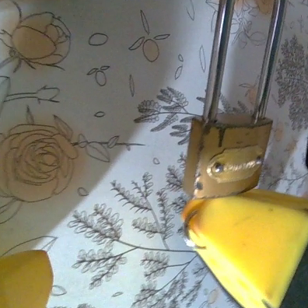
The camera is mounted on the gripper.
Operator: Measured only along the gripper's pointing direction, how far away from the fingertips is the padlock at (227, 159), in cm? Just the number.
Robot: 2.2
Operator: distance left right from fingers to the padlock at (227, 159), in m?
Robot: right: 0.012
